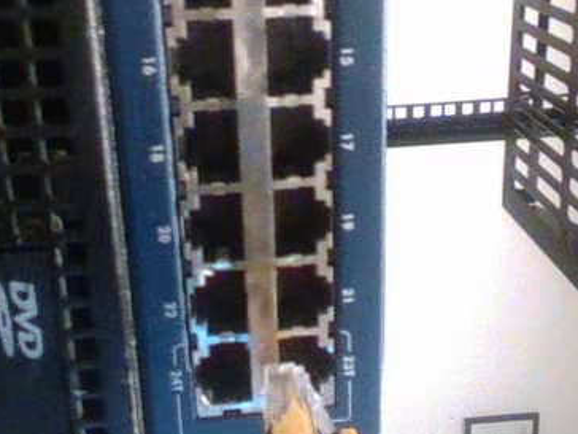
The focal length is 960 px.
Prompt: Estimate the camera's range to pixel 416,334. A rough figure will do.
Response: 130 inches

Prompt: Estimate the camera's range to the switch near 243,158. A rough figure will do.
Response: 6 inches

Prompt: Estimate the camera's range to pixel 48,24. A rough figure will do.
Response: 6 inches

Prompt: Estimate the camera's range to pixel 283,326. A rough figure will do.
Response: 7 inches

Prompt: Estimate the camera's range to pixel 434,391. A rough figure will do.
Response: 137 inches

